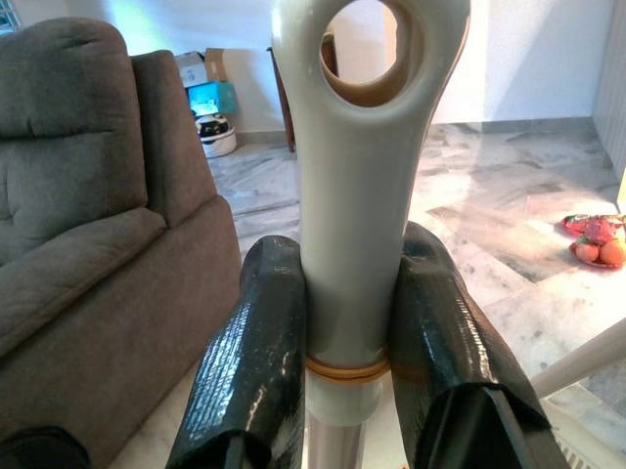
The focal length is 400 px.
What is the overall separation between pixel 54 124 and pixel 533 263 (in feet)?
4.497

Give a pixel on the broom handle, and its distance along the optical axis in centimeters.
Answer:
(357, 187), 6.6 centimeters

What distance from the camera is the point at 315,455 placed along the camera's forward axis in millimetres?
119

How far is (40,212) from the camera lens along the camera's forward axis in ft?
2.784

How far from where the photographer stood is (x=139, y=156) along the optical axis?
0.855 metres

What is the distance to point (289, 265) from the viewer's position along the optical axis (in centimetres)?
8.1

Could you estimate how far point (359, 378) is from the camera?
0.293 feet

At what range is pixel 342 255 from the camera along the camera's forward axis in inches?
2.91

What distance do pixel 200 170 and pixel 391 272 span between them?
96.6 cm

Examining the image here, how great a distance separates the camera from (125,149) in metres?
0.828

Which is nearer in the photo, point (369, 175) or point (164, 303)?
point (369, 175)

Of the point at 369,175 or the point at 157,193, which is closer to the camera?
the point at 369,175

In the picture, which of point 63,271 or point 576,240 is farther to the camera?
point 576,240

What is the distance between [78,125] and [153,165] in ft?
0.520

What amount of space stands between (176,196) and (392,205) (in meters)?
0.919

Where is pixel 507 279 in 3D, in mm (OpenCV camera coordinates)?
(602, 147, 1249)

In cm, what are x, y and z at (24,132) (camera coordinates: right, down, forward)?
(-61.4, -21.4, 84.2)

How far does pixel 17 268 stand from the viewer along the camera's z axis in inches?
29.11
